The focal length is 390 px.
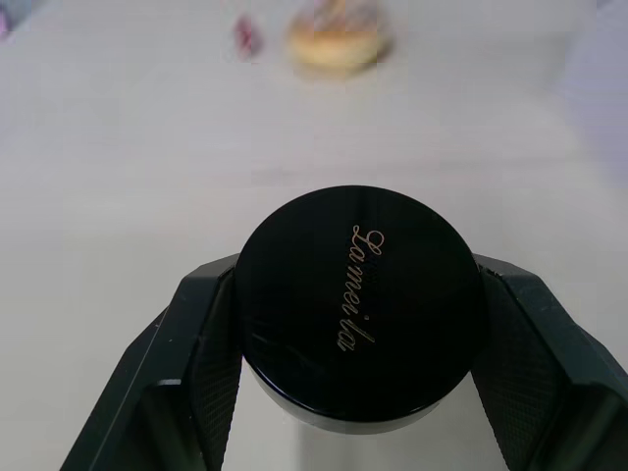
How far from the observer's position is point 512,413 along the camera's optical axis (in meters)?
0.07

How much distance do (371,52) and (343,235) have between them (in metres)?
0.27

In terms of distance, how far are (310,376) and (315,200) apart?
36 millimetres

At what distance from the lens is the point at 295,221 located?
0.08 metres

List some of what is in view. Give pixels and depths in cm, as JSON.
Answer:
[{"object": "round black-lidded compact pot", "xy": [358, 305], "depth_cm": 7.4}]

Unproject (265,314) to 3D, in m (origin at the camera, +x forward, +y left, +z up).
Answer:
(0.073, 0.009, -0.015)

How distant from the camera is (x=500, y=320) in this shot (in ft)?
0.23

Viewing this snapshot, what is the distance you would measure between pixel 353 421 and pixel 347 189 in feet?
0.15

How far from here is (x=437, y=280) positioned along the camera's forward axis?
76 millimetres

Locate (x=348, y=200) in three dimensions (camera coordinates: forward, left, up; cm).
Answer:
(8.4, -0.8, 0.7)

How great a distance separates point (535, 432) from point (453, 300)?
0.081ft

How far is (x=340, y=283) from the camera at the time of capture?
76 mm

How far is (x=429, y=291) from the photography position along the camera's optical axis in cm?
7.5

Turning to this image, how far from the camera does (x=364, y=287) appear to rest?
7.6 centimetres

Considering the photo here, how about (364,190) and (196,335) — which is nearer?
(196,335)

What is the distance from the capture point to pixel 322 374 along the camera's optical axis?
6.8cm

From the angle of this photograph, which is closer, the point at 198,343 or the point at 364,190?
the point at 198,343
